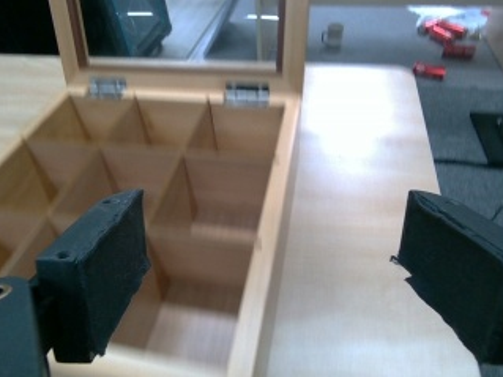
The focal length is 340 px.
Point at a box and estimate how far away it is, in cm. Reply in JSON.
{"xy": [153, 126], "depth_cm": 32.7}
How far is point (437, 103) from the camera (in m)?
1.47
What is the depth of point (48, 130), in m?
0.30
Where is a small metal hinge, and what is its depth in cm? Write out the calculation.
Position in the image: (245, 95)
Edge pixels: (226, 93), (268, 95)
Span in pixels = sqrt((268 - 226)^2 + (95 - 93)^2) = 42 px
Real span: about 3.7 cm
Distance = focal length * real span / span in pixels = 340 * 3.7 / 42 = 30.0 cm
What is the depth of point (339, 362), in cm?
21.5
